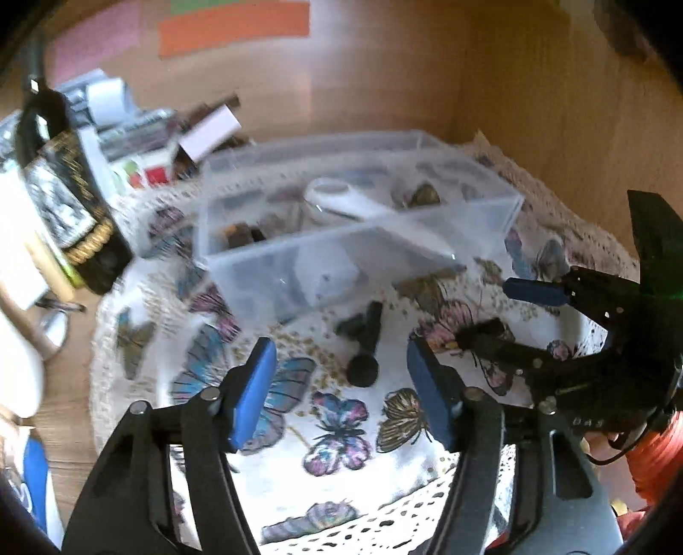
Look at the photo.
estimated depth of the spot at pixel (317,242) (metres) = 0.134
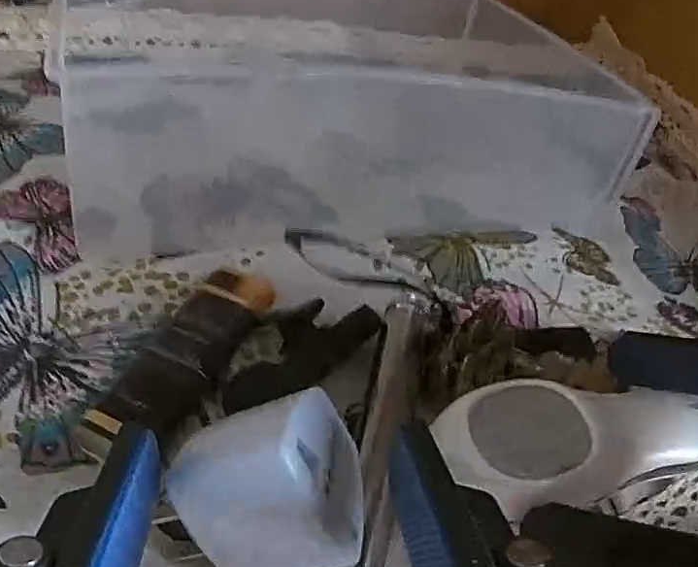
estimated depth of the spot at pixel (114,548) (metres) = 0.077
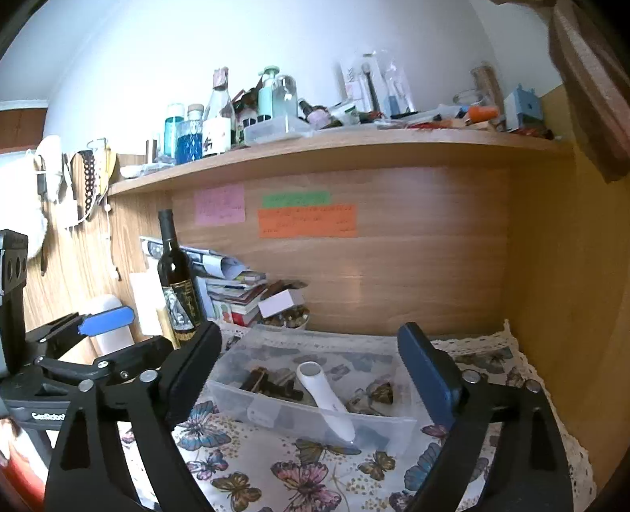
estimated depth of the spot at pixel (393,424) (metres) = 0.189
